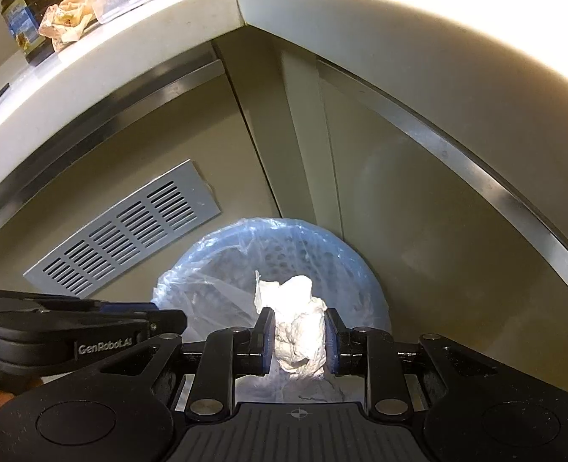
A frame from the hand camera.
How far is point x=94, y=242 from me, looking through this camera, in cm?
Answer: 28.0 centimetres
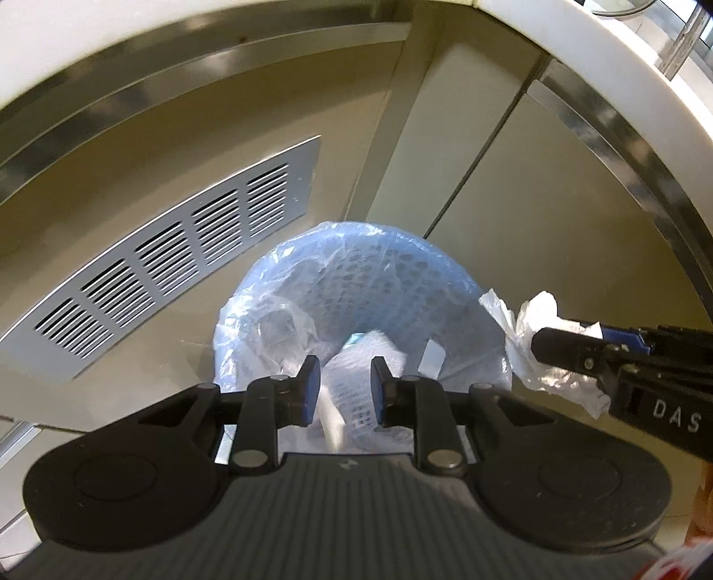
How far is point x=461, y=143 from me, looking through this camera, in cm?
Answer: 23.7 centimetres
